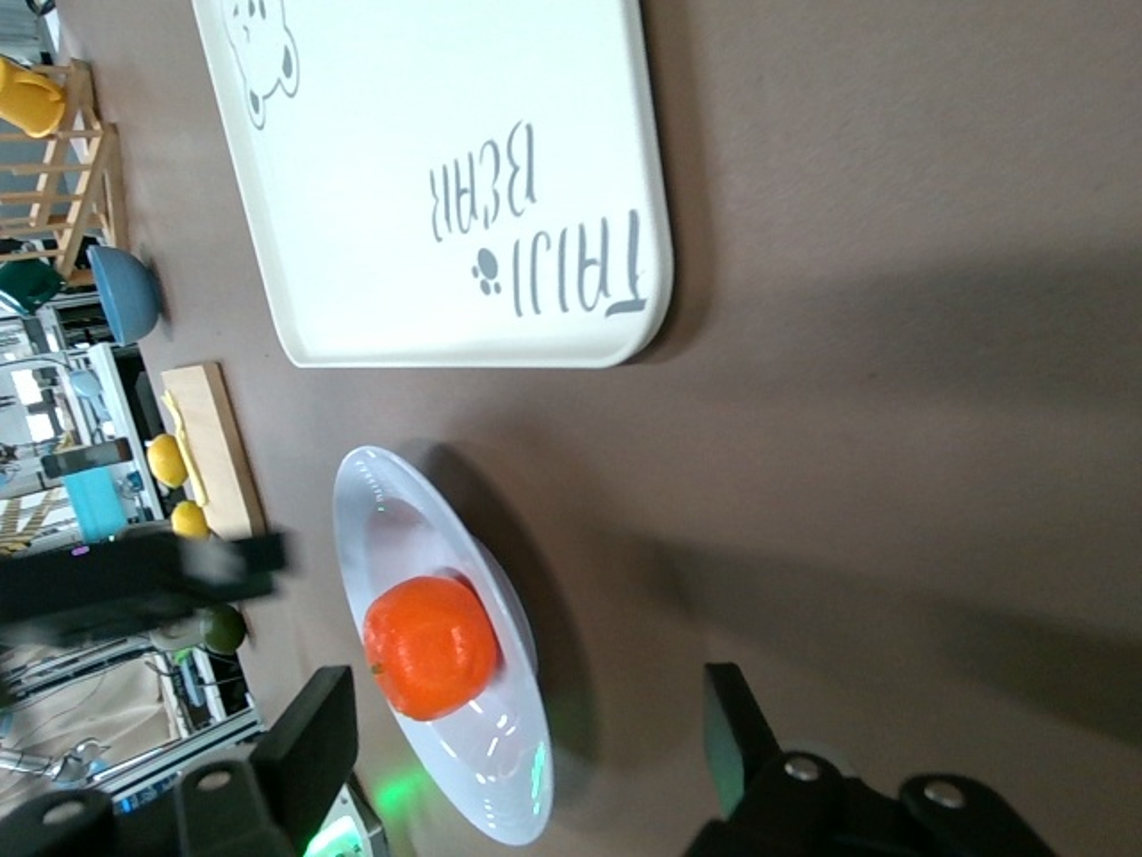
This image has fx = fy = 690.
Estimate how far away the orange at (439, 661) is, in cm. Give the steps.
Physical span ≈ 6.9 cm
Endpoints: (401, 585), (462, 706)
Span in the image = √((462 − 401)² + (706 − 585)²) = 136 px
Distance = focal length × physical span / span in the image = 690 × 6.9 / 136 = 35.0 cm
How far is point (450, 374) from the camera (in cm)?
33.8
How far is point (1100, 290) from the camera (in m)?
0.13
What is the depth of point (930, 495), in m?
0.17
